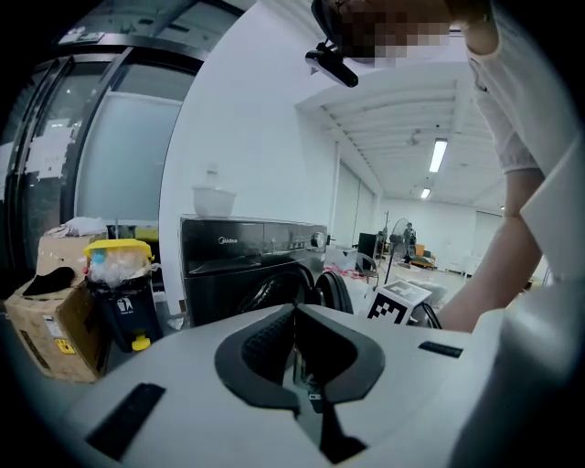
the washing machine located at (x=242, y=247) distance from lens:
35 cm.
farther of pixel (x=369, y=261) and pixel (x=372, y=249):
Pixel (x=372, y=249).
depth separation pixel (x=330, y=227) to pixel (x=363, y=163):
63 cm.
nearer item, pixel (x=289, y=128) vs pixel (x=379, y=192):
Pixel (x=289, y=128).
viewer distance to pixel (x=325, y=189):
215 cm.
true distance the washing machine located at (x=242, y=247) to pixel (x=379, y=192):
568 cm.
Euclidean pixel (x=369, y=261)–pixel (x=363, y=163):
243 cm.
Distance (pixel (x=330, y=227), pixel (x=372, y=249)):
125 cm.
